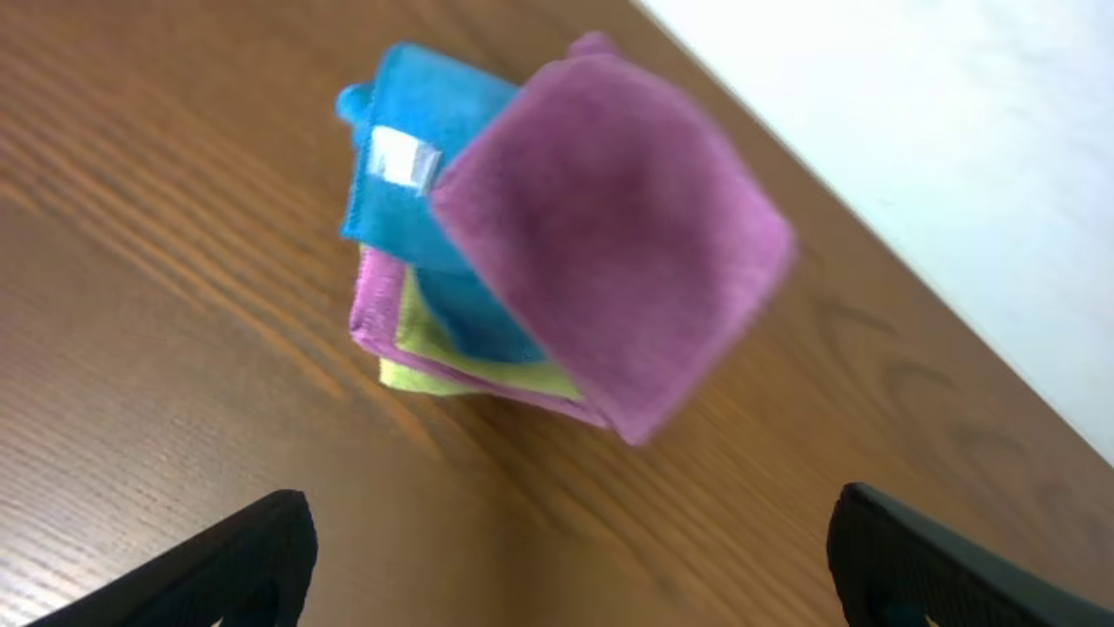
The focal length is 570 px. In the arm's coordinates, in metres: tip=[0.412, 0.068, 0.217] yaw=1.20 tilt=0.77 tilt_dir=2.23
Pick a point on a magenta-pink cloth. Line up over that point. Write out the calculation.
Magenta-pink cloth: at (373, 321)
Spot straight below the gripper: (366, 447)
Offset right in the picture: about -0.008 m
Offset up in the picture: about 0.059 m
Picture right, in the arm's axes = (cos(yaw), sin(yaw)) = (cos(1.20), sin(1.20)) = (0.362, 0.932)
Picture up, in the arm's axes = (-sin(yaw), cos(yaw)) = (-0.932, 0.362)
Move = offset right * picture right + offset up * picture up = -0.008 * (0.362, 0.932) + 0.059 * (-0.932, 0.362) = (-0.058, 0.014) m
Target = tip + move = (0.412, 0.068) + (-0.058, 0.014) = (0.354, 0.082) m
Distance to move = sqrt((-0.058)^2 + 0.014^2) = 0.060 m
Lined up to begin with (within 0.02 m)? 0.060 >= 0.02, so no
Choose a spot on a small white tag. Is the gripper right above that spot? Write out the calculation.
Small white tag: at (404, 157)
Spot straight below the gripper: (366, 447)
Offset right in the picture: about -0.004 m
Offset up in the picture: about 0.128 m
Picture right, in the arm's axes = (cos(yaw), sin(yaw)) = (cos(1.20), sin(1.20)) = (0.362, 0.932)
Picture up, in the arm's axes = (-sin(yaw), cos(yaw)) = (-0.932, 0.362)
Move = offset right * picture right + offset up * picture up = -0.004 * (0.362, 0.932) + 0.128 * (-0.932, 0.362) = (-0.121, 0.043) m
Target = tip + move = (0.412, 0.068) + (-0.121, 0.043) = (0.291, 0.111) m
Distance to move = sqrt((-0.121)^2 + 0.043^2) = 0.128 m
Lined up (within 0.02 m)? 0.128 >= 0.02, so no
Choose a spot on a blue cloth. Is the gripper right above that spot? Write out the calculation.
Blue cloth: at (430, 96)
Spot straight below the gripper: (366, 447)
Offset right in the picture: about 0.005 m
Offset up in the picture: about 0.160 m
Picture right, in the arm's axes = (cos(yaw), sin(yaw)) = (cos(1.20), sin(1.20)) = (0.362, 0.932)
Picture up, in the arm's axes = (-sin(yaw), cos(yaw)) = (-0.932, 0.362)
Move = offset right * picture right + offset up * picture up = 0.005 * (0.362, 0.932) + 0.160 * (-0.932, 0.362) = (-0.147, 0.063) m
Target = tip + move = (0.412, 0.068) + (-0.147, 0.063) = (0.265, 0.131) m
Distance to move = sqrt((-0.147)^2 + 0.063^2) = 0.160 m
Lined up (within 0.02 m)? 0.160 >= 0.02, so no
